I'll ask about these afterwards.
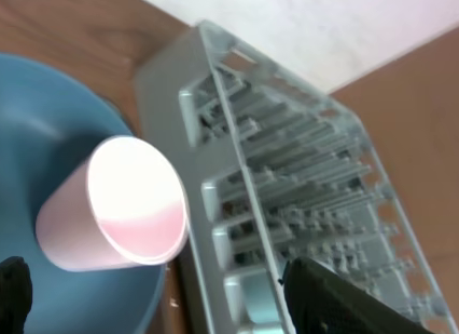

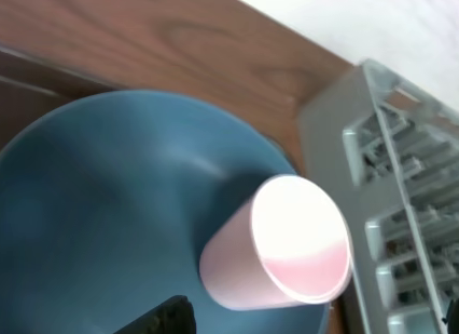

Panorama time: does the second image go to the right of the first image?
no

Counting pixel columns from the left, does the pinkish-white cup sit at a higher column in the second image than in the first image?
yes

